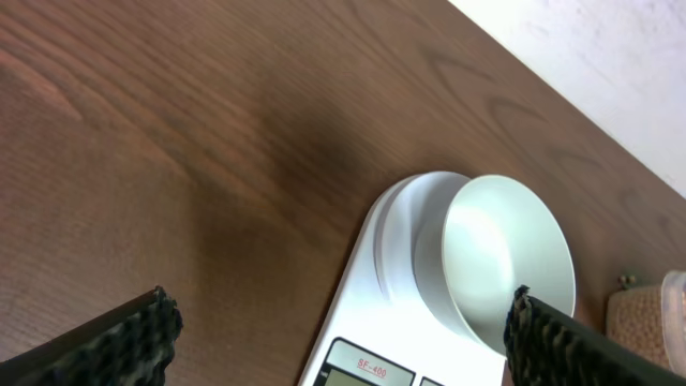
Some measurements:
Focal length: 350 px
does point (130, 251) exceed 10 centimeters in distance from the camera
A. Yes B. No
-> A
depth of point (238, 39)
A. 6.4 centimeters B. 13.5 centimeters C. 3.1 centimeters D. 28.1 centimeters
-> D
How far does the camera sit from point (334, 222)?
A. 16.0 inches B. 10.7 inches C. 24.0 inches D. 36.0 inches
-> B
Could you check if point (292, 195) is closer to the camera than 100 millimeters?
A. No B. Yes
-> A
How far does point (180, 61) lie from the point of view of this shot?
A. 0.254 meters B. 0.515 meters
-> A
